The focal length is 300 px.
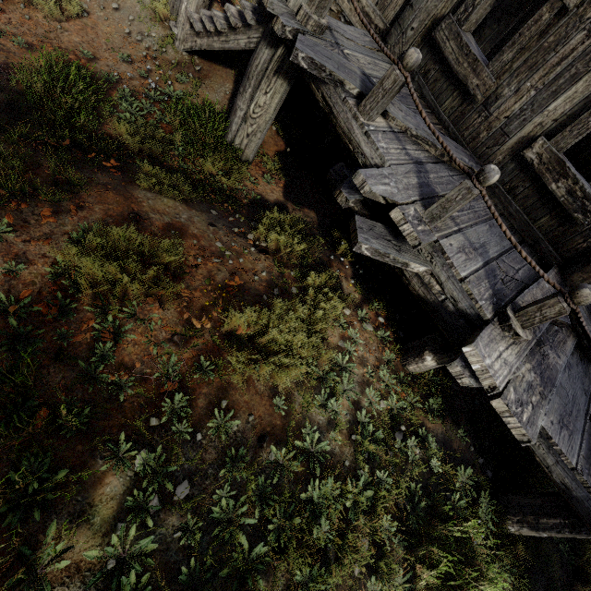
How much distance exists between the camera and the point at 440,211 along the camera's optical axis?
331 centimetres

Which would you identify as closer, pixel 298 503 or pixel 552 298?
pixel 298 503

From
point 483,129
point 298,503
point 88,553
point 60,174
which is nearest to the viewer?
point 88,553

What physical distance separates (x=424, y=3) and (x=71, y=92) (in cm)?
547

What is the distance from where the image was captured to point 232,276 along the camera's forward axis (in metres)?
3.52

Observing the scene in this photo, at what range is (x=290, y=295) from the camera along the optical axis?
385 centimetres

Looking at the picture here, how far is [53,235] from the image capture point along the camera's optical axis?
278 centimetres

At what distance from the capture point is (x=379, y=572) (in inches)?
107

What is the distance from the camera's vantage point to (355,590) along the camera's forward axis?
2.59m

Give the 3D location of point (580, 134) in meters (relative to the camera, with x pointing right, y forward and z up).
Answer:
(3.76, 3.90, 2.13)

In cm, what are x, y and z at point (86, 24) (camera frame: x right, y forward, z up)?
(-373, 527, 484)

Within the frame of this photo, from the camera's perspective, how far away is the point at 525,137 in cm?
432

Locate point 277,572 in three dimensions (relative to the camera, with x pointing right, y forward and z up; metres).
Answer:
(-0.14, 2.30, -2.16)

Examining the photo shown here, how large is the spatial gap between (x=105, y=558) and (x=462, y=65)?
6988 mm

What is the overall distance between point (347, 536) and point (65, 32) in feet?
27.3

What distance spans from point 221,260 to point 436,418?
3.50 meters

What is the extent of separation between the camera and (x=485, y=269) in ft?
11.9

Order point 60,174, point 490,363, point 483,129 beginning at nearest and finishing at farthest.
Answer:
point 490,363
point 60,174
point 483,129

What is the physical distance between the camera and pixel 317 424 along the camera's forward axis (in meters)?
3.12

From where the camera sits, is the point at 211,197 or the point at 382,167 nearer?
the point at 382,167

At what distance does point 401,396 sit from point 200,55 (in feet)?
23.6

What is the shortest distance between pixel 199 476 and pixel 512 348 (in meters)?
3.31

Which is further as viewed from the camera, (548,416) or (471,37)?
(471,37)
